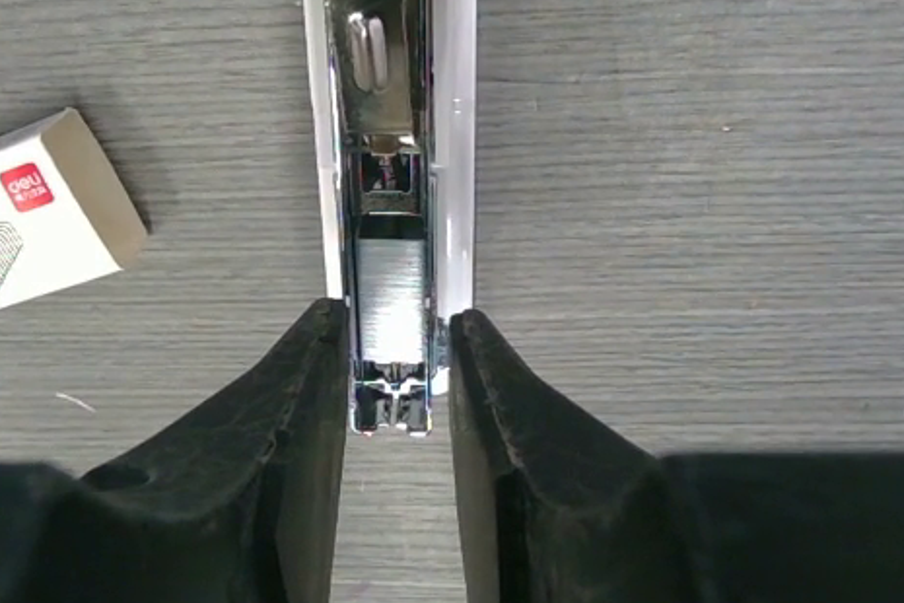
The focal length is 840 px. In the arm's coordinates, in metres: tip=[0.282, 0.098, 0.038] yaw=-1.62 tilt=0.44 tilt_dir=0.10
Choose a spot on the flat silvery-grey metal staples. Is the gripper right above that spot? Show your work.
Flat silvery-grey metal staples: pixel (387, 281)
Going straight down, the gripper lands at: (394, 324)
Offset right in the image ~ -0.001 m
Offset up in the image ~ 0.010 m
Image right, in the arm's axes = (cos(yaw), sin(yaw)) = (cos(-1.62), sin(-1.62)) = (-0.049, -0.999)
Image up, in the arm's axes = (-sin(yaw), cos(yaw)) = (0.999, -0.049)
Move = offset right * image right + offset up * image up = -0.001 * (-0.049, -0.999) + 0.010 * (0.999, -0.049) = (0.010, 0.001) m
Target = tip + move = (0.282, 0.098) + (0.010, 0.001) = (0.292, 0.099) m
Distance to move = sqrt(0.010**2 + 0.001**2) = 0.010 m
Lined up (within 0.02 m)? 0.010 < 0.02, so yes
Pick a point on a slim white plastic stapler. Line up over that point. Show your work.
Slim white plastic stapler: pixel (372, 76)
Going straight down, the gripper lands at: (394, 324)
Offset right in the image ~ -0.002 m
Offset up in the image ~ 0.048 m
Image right, in the arm's axes = (cos(yaw), sin(yaw)) = (cos(-1.62), sin(-1.62)) = (-0.049, -0.999)
Image up, in the arm's axes = (-sin(yaw), cos(yaw)) = (0.999, -0.049)
Move = offset right * image right + offset up * image up = -0.002 * (-0.049, -0.999) + 0.048 * (0.999, -0.049) = (0.048, 0.000) m
Target = tip + move = (0.282, 0.098) + (0.048, 0.000) = (0.330, 0.098) m
Distance to move = sqrt(0.048**2 + 0.000**2) = 0.048 m
Already lined up (within 0.02 m)? 0.048 >= 0.02, so no
